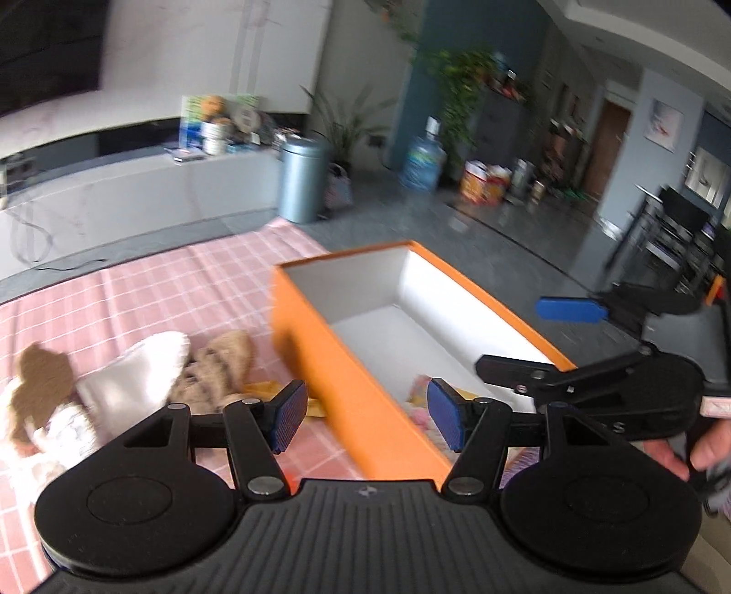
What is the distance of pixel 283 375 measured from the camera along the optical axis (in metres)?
0.360

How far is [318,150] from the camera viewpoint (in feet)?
4.589

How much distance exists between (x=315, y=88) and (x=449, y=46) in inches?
46.61

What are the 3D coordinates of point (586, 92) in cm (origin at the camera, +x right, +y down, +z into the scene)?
(337.2, -325.6, 367.4)

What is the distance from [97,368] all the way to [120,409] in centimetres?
9.5

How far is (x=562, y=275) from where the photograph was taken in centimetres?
182.1

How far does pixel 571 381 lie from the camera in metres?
0.131

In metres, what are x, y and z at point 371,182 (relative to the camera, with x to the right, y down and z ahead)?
(0.029, -0.863, 2.313)

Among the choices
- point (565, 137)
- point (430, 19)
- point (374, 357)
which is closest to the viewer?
point (374, 357)

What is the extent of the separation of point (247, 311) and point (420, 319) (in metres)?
0.239

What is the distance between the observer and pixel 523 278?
5.425 feet

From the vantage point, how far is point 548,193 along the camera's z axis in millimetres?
3833

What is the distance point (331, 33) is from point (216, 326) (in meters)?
1.863

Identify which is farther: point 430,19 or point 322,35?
point 430,19

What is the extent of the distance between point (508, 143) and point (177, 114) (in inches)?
105.85

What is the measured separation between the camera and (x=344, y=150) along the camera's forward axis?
1.810 m

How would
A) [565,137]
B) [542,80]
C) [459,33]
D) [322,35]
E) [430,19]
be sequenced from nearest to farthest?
[322,35] < [430,19] < [459,33] < [542,80] < [565,137]

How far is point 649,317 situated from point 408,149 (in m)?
2.518

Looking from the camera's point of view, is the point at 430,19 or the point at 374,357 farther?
the point at 430,19

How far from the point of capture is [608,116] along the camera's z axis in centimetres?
368.4

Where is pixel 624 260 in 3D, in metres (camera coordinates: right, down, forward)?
(2.292, -0.396, 2.392)

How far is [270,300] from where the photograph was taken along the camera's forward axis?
458 millimetres
